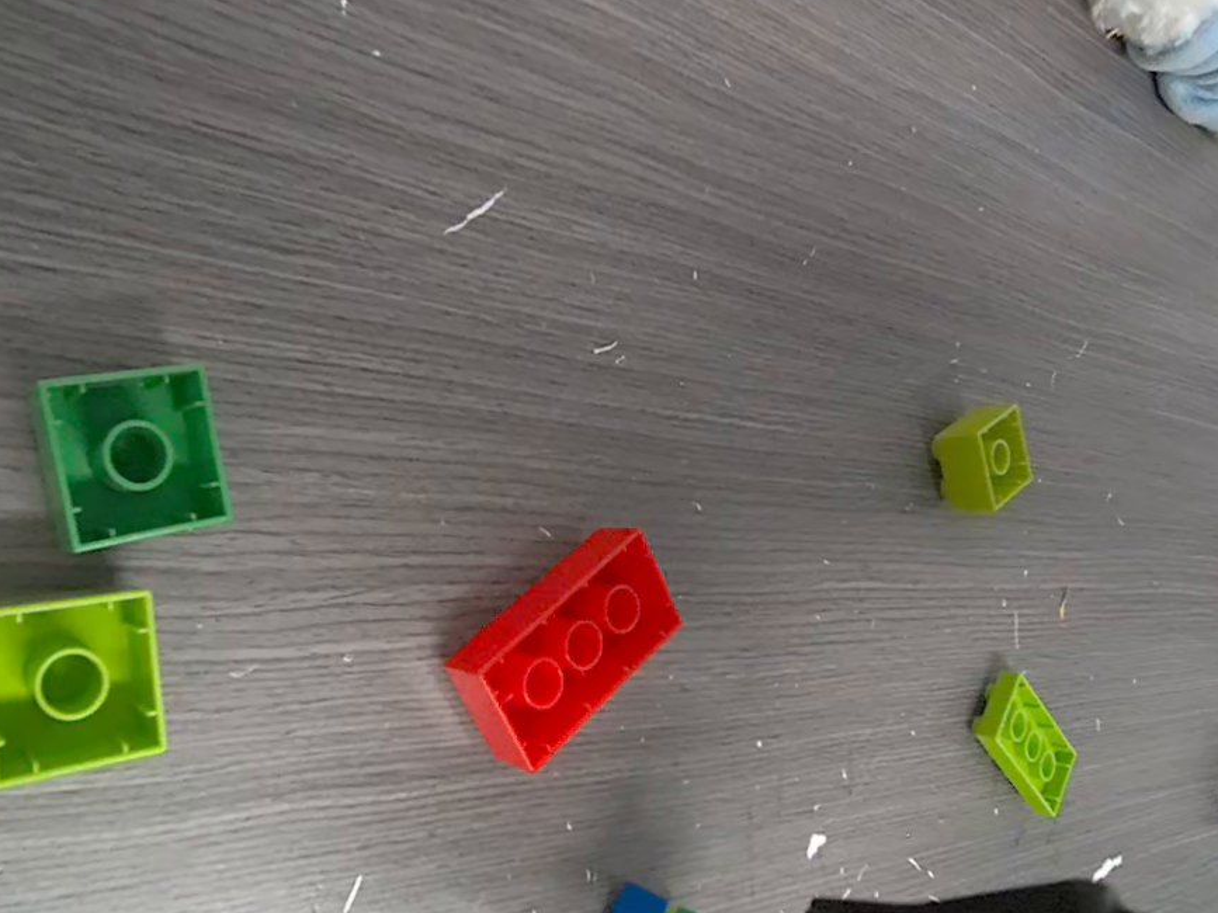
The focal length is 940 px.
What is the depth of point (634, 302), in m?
0.29
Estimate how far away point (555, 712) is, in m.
0.26
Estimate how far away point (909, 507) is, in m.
0.38
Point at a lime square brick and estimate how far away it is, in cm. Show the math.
Pixel: (68, 655)
Opposite edges: (59, 602), (80, 770)
Apparent span = sqrt((80 - 59)^2 + (770 - 602)^2) = 169 px
True span ≈ 3.1 cm
Distance from the camera = focal length * true span / apparent span = 940 * 3.1 / 169 = 17.2 cm
